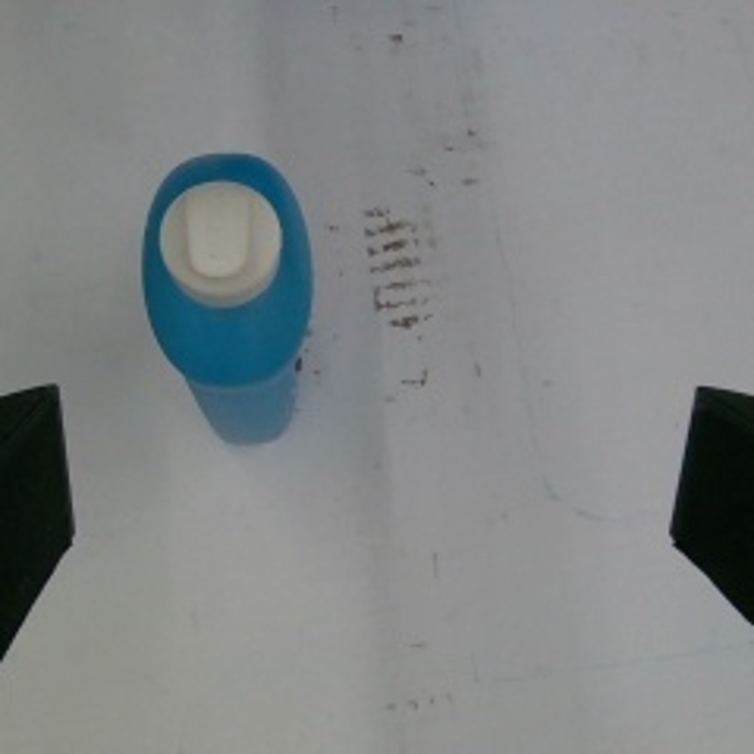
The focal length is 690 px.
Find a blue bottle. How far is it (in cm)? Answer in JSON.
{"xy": [227, 259], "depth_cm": 17.5}
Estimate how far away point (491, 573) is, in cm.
35.2
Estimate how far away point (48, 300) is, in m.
0.37
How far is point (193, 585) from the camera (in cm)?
34.4
